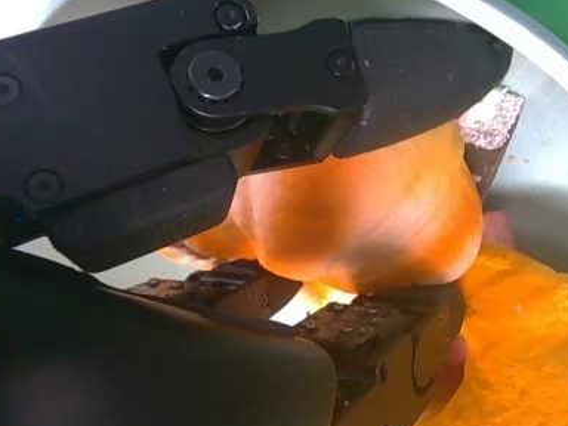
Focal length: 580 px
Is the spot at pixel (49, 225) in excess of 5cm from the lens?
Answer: yes
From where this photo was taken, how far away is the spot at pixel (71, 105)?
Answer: 9.6cm
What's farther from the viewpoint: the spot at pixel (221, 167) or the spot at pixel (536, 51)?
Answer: the spot at pixel (221, 167)
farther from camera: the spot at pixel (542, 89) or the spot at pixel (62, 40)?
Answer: the spot at pixel (542, 89)
